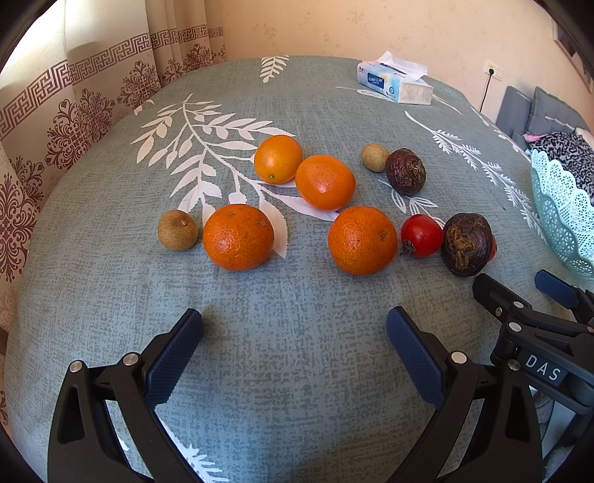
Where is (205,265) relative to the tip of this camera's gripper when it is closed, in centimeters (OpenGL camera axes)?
(-5.4, 2.3, -0.1)

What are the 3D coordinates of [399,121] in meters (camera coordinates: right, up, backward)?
(0.142, 0.168, -0.253)

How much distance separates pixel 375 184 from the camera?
0.579 feet

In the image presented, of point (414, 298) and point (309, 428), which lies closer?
point (309, 428)

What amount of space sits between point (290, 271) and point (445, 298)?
9.7 centimetres

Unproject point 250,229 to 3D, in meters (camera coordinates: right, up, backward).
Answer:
(-0.023, 0.008, -0.115)

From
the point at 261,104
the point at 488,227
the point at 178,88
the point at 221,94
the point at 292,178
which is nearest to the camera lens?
the point at 488,227

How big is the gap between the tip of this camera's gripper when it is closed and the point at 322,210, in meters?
0.064

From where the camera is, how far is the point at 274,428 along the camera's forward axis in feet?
0.260

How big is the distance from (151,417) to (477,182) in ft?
1.006

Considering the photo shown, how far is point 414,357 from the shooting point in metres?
0.075

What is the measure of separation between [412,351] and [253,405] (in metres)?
0.074

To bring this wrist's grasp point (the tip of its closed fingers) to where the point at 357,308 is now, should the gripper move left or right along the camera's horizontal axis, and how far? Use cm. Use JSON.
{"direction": "right", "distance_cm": 3.3}

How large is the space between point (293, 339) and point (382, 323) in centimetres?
4.7

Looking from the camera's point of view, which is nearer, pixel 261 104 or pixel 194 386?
pixel 194 386

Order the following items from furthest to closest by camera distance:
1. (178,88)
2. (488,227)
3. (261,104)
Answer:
(178,88)
(261,104)
(488,227)

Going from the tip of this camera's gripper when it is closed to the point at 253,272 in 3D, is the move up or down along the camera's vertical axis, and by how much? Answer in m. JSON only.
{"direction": "up", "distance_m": 0.020}

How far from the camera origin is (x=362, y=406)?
0.085 m

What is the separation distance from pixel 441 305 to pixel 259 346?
0.106m

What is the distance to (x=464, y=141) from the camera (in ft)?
0.792

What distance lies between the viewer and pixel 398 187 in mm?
162

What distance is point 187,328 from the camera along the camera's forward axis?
89 millimetres

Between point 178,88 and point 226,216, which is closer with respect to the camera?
point 226,216

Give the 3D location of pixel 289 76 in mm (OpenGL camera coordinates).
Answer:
(-9, 326, -353)

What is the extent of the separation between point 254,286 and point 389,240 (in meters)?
0.076

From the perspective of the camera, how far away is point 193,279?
0.125 m

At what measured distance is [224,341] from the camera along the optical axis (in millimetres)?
104
